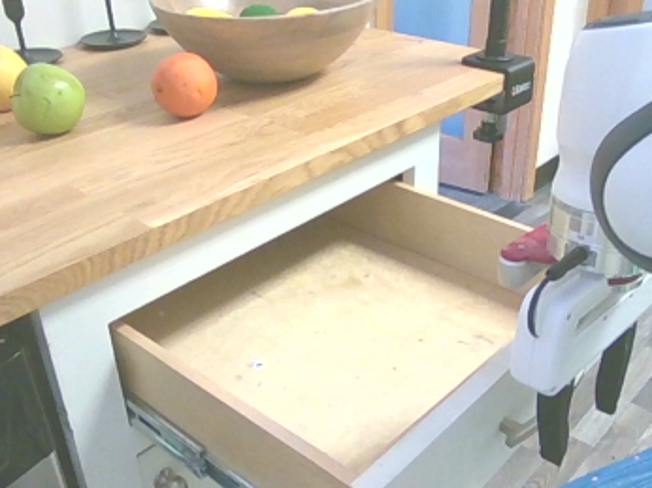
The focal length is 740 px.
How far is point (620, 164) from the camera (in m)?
0.399
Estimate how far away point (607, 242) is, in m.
0.515
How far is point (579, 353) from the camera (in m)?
0.537
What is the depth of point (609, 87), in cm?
47.8
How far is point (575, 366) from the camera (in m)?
0.538
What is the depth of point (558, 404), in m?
0.565
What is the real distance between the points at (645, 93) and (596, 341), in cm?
19.1
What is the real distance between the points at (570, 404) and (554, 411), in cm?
1.3
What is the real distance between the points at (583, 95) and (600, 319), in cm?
17.0
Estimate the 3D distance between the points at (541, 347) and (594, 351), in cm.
7.1
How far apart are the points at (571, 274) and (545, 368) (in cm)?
7.0
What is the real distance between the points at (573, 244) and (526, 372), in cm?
9.8
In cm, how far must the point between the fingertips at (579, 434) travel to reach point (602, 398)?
4.3
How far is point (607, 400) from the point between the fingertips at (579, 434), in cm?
4.3
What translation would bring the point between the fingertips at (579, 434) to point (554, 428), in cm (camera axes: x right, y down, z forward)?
-3.6, -1.9, -5.3
